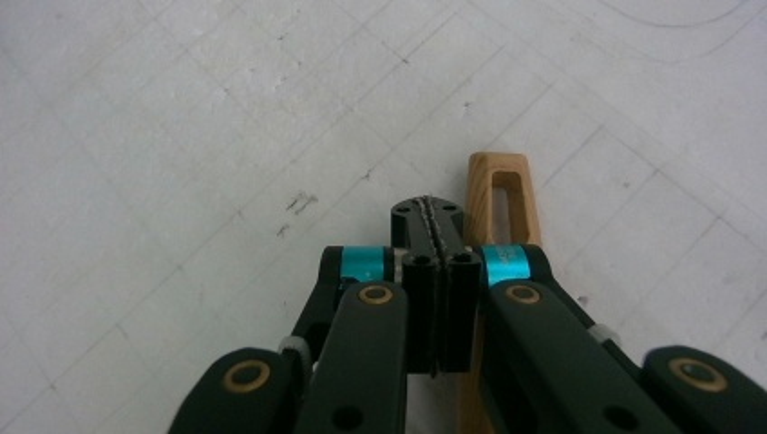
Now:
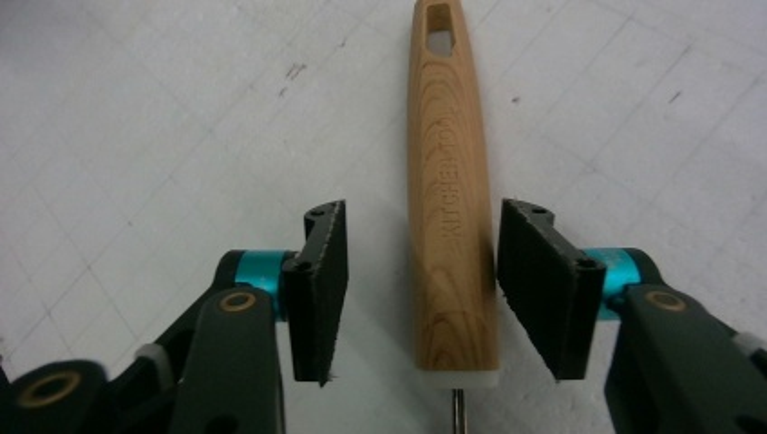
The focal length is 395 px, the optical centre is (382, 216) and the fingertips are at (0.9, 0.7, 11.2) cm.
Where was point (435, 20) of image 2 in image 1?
[494, 180]
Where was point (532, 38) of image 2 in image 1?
[606, 220]
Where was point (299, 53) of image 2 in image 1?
[307, 177]
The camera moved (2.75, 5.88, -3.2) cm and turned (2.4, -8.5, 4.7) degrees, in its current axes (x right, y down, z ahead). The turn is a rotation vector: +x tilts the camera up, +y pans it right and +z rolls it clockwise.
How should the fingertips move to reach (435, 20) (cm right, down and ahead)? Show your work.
In image 1: (494, 180)
Lens distortion: small
Without the rotation = (494, 180) rotated by (-2.4, 8.5, -4.7) degrees = (557, 183)
Shift in y = 183 - 20 = 163 px
Pixels from centre = 183 - 216 = -33 px
Depth = (focal length × move down - pixels from centre × move ahead) / shift = (395 × 5.88 - (-33) × (-3.2)) / 163 = (2322.6 - 105.6) / 163 = 2217 / 163 = 13.6 cm
Right of the camera = (x - centre x) × depth / focal length = (435 - 382) × 13.6 / 395 = 1.8 cm
Down from the camera = (y - centre y) × depth / focal length = (20 - 216) × 13.6 / 395 = -6.7 cm
From the fingertips = (right, down, depth) - fingertips = (1.8, -6.7, 13.6) - (0.9, 0.7, 11.2) = (0.9, -7.4, 2.4) cm
Between the fingers? no
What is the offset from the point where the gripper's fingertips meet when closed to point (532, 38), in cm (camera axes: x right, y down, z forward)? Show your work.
In image 1: (606, 220)
Lens distortion: small
Without the rotation = (606, 220) rotated by (-2.4, 8.5, -4.7) degrees = (692, 215)
Shift in y = 215 - 38 = 177 px
Pixels from centre = 215 - 216 = -1 px
Depth = (focal length × move down - pixels from centre × move ahead) / shift = (395 × 5.88 - (-1) × (-3.2)) / 177 = (2322.6 - 3.2) / 177 = 2319.4 / 177 = 13.1 cm
Right of the camera = (x - centre x) × depth / focal length = (532 - 382) × 13.1 / 395 = 5.0 cm
Down from the camera = (y - centre y) × depth / focal length = (38 - 216) × 13.1 / 395 = -5.9 cm
From the fingertips = (right, down, depth) - fingertips = (5.0, -5.9, 13.1) - (0.9, 0.7, 11.2) = (4.1, -6.6, 1.9) cm
Between the fingers? no
